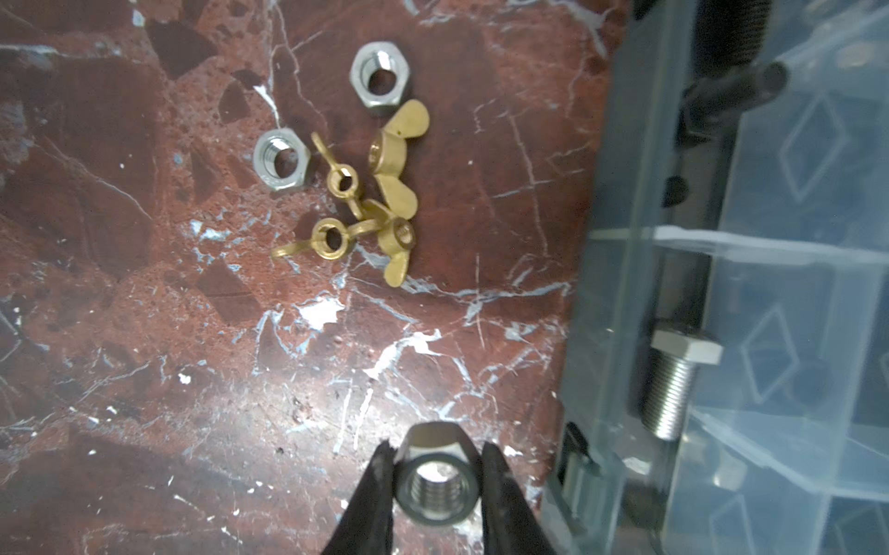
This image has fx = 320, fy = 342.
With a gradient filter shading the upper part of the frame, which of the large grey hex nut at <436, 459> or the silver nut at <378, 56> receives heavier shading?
the silver nut

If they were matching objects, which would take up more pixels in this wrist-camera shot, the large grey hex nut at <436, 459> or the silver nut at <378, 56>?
the large grey hex nut

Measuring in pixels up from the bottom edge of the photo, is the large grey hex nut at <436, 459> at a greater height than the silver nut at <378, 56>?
no

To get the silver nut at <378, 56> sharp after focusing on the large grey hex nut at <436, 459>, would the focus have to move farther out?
yes

